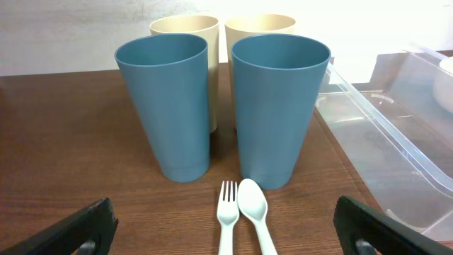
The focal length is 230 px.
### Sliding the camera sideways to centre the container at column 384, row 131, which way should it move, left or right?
Right

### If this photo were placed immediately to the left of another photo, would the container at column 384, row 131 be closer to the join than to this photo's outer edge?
Yes

